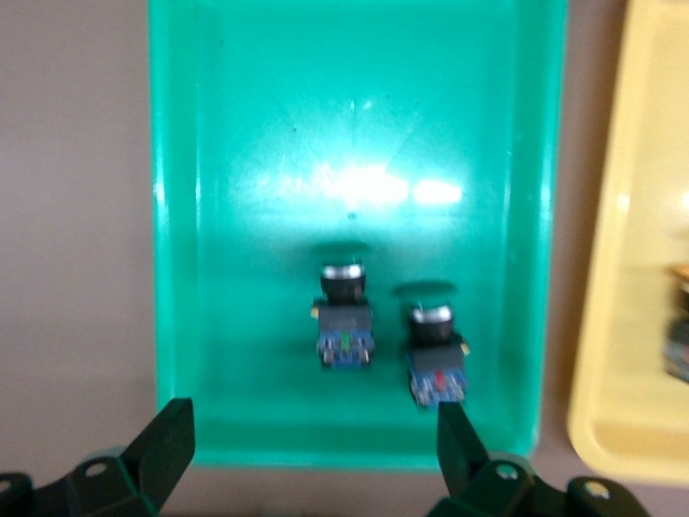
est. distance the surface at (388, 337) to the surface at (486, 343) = 6.9 cm.
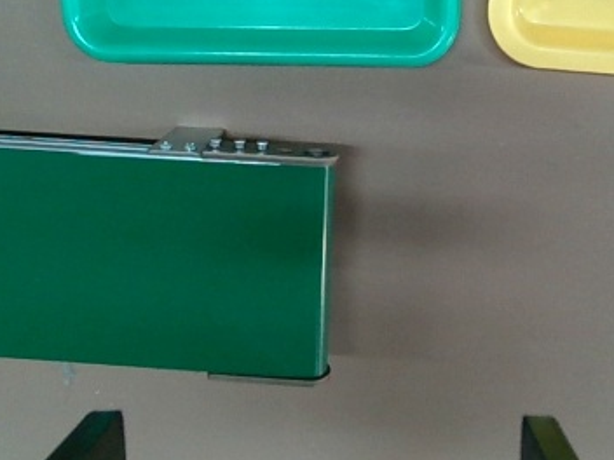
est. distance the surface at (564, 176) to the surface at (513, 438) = 22.5 cm.
